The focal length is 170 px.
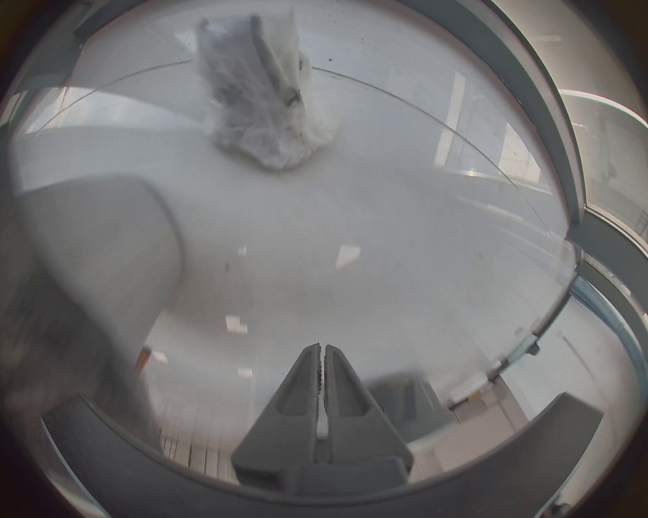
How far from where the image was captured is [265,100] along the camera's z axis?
122 millimetres

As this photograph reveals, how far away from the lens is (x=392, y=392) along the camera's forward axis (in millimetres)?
387

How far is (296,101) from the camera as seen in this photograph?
0.404 ft
